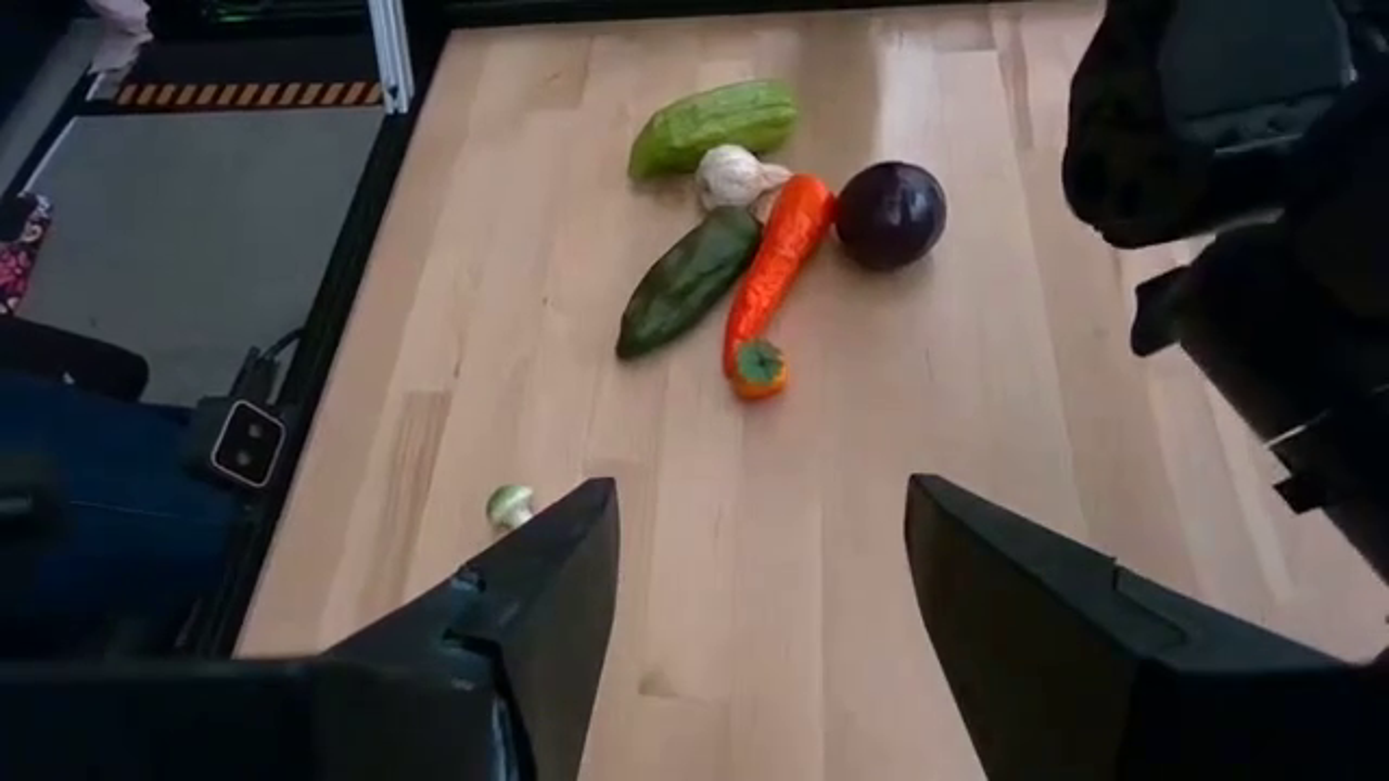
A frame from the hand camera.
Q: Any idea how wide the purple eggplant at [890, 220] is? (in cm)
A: 6.7 cm
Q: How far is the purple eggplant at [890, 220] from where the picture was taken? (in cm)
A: 43.4 cm
